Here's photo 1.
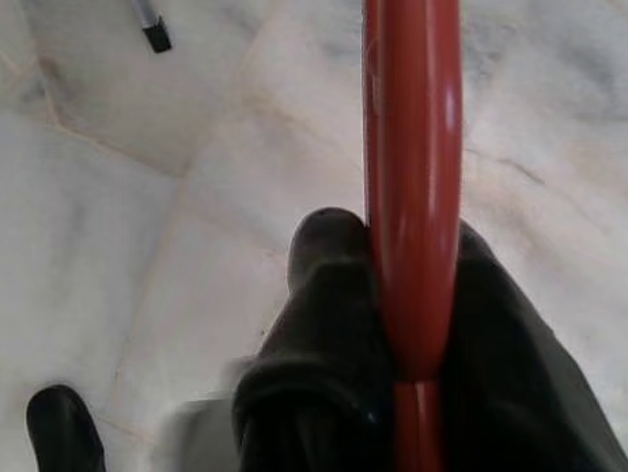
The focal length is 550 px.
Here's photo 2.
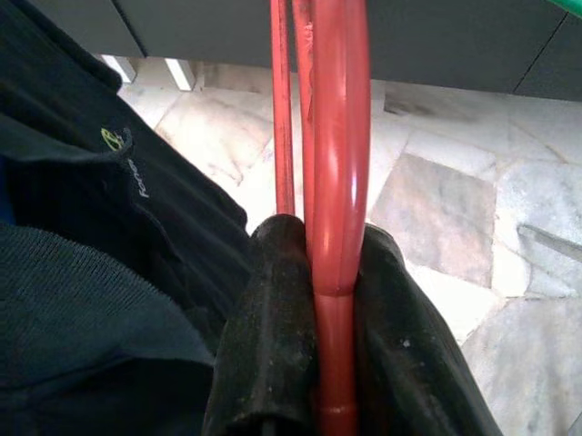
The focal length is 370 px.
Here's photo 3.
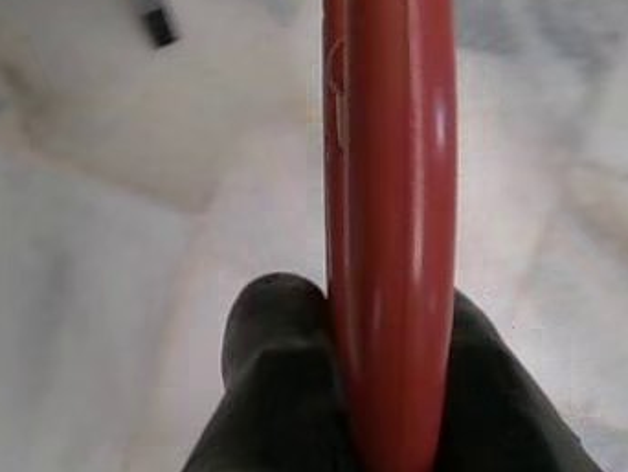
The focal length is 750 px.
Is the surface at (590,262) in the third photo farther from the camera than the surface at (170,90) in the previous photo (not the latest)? No.
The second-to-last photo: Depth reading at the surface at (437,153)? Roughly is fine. 35 in.
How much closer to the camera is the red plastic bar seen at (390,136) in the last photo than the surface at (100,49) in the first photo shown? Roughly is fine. 23 in.
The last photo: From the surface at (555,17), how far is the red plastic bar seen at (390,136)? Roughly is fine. 27 in.
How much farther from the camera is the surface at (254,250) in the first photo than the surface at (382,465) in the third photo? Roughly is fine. 22 in.
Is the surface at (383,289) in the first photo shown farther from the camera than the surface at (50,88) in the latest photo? No.
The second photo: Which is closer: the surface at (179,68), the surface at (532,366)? The surface at (532,366).
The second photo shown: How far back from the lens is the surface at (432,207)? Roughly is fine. 33 in.
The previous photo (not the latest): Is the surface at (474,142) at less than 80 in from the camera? Yes.
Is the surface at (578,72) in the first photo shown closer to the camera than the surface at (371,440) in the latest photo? No.
